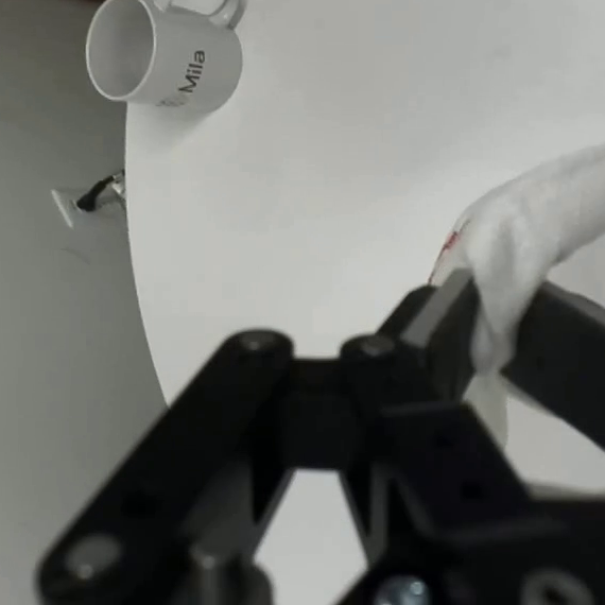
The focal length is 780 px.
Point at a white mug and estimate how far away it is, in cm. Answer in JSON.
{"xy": [163, 49], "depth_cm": 58.3}
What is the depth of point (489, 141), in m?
0.53
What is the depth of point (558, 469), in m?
0.09
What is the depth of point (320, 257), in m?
0.61
